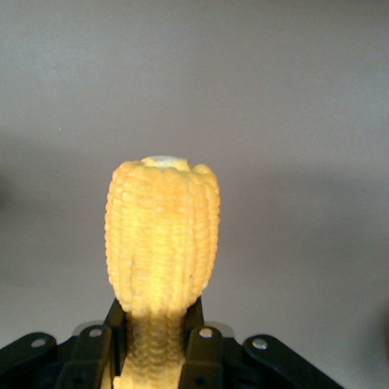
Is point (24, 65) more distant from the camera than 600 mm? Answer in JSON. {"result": false}
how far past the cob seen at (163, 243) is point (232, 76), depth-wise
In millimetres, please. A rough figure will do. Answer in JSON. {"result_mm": 292}
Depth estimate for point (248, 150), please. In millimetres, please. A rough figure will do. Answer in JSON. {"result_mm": 436}
